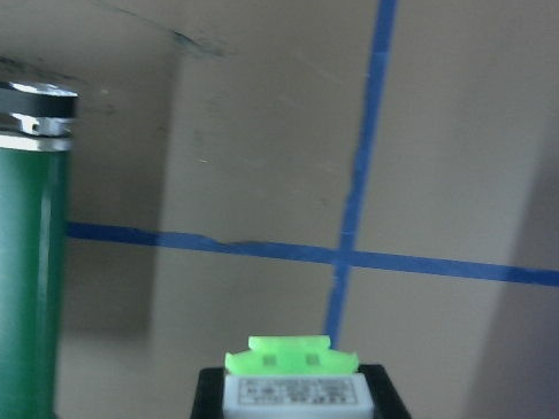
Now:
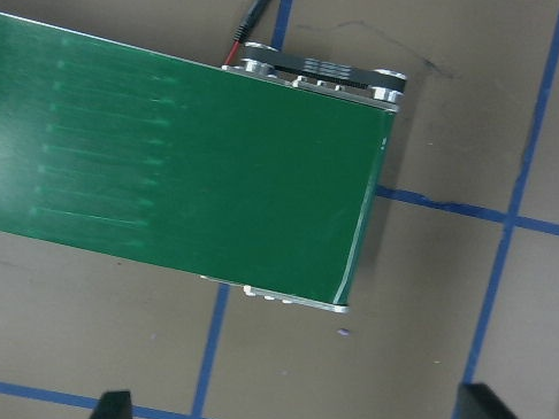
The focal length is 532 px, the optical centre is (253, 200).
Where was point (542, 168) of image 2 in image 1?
[384, 178]
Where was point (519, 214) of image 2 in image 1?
[356, 248]
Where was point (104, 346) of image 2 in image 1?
out of view
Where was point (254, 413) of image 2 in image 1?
out of view
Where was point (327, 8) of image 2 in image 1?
out of view
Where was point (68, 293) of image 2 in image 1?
out of view
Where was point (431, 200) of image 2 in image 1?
[219, 241]
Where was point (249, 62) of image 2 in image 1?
out of view
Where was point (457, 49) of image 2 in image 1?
[220, 11]
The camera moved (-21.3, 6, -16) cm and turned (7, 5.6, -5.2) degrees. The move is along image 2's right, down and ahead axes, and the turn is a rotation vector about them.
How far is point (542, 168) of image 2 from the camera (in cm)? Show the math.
Match in image 1: (384, 178)
Lens distortion: small
Without the rotation = (384, 178) rotated by (-7, -5.6, 5.2) degrees = (329, 252)
Disparity in x = 329 − 542 = -213 px
Pixels from centre = 329 − 253 = 76 px
Depth = (focal length × move right − pixels from centre × move ahead) / disparity = (532 × (-21.3) − 76 × (-16)) / (-213) = (-11331.6 − (-1216)) / (-213) = -10115.6 / (-213) = 47.5 cm
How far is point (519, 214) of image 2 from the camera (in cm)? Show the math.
Match in image 1: (356, 248)
Lens distortion: small
Without the rotation = (356, 248) rotated by (-7, -5.6, 5.2) degrees = (297, 320)
Disparity in x = 297 − 519 = -222 px
Pixels from centre = 297 − 253 = 44 px
Depth = (focal length × move right − pixels from centre × move ahead) / disparity = (532 × (-21.3) − 44 × (-16)) / (-222) = (-11331.6 − (-704)) / (-222) = -10627.6 / (-222) = 47.9 cm
